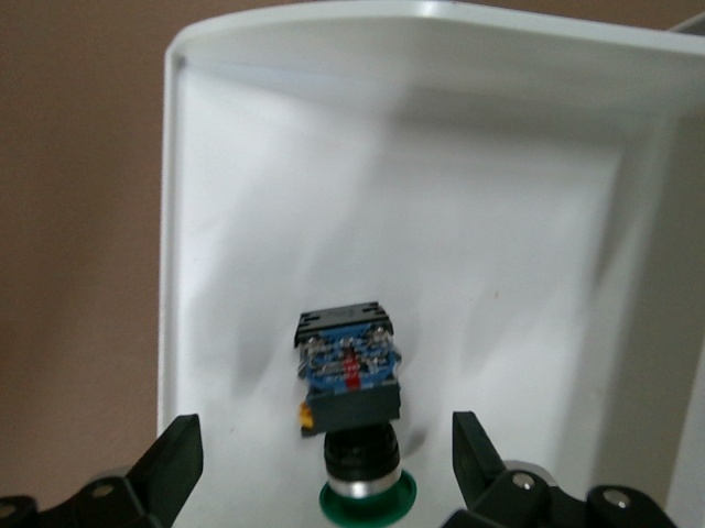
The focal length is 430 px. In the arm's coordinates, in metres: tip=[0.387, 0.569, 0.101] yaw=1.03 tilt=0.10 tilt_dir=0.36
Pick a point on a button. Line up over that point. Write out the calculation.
Button: at (347, 380)
Going straight down, the gripper lands at: (327, 420)
Gap right in the image ≈ 0.008 m
Gap up in the image ≈ 0.021 m
Image right, in the arm's axes = (cos(yaw), sin(yaw)) = (cos(1.03), sin(1.03)) = (0.515, 0.857)
Image up, in the arm's axes = (-sin(yaw), cos(yaw)) = (-0.857, 0.515)
Move = gap right × image right + gap up × image up = 0.008 × (0.515, 0.857) + 0.021 × (-0.857, 0.515) = (-0.014, 0.018) m
Target = tip + move = (0.387, 0.569) + (-0.014, 0.018) = (0.373, 0.587) m
Length of the move = √((-0.014)² + 0.018²) = 0.023 m
Lined up before the move (within 0.02 m)? 0.023 ≥ 0.02, so no
